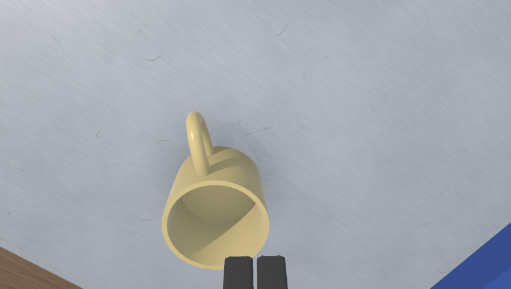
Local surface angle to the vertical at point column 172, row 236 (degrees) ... 2
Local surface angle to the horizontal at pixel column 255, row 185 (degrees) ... 89
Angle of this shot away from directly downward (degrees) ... 24
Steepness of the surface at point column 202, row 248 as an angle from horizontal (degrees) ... 89
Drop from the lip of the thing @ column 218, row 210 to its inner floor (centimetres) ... 5
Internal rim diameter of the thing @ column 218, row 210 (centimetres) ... 7
